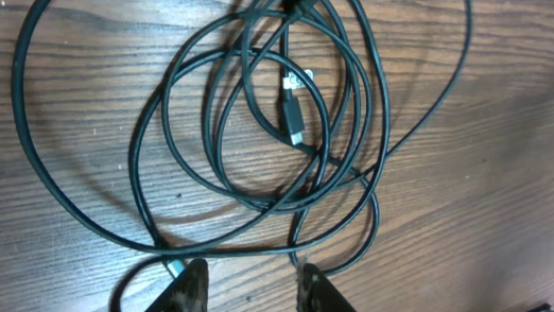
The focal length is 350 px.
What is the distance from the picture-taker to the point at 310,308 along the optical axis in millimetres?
77

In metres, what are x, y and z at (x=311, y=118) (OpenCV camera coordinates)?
(0.022, -0.024, 0.223)

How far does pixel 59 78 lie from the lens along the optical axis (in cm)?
15.6

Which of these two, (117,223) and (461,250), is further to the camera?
(461,250)

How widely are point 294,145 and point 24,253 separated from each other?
0.162 m

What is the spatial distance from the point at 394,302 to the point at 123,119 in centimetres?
29.3

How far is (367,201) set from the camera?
271mm

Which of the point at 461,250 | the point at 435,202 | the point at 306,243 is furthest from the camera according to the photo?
the point at 461,250

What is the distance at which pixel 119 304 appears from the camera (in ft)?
0.681

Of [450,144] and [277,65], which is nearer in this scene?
[277,65]

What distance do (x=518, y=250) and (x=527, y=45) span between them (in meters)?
0.237

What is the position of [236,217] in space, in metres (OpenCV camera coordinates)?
(-0.027, 0.040, 0.223)

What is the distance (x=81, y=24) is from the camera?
153mm

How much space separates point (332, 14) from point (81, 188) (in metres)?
0.170

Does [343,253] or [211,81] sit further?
[343,253]

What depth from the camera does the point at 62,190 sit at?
17.2 centimetres

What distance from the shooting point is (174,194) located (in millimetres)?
200

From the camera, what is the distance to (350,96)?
0.230 m

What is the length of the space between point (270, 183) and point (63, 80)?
5.11 inches

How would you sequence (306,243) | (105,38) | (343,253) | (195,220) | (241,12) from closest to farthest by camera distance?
(105,38)
(241,12)
(195,220)
(306,243)
(343,253)

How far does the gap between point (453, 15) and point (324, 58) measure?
4.21 inches

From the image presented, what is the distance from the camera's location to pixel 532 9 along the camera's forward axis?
27.7cm

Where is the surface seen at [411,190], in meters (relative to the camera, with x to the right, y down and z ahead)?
(0.109, 0.028, 0.288)
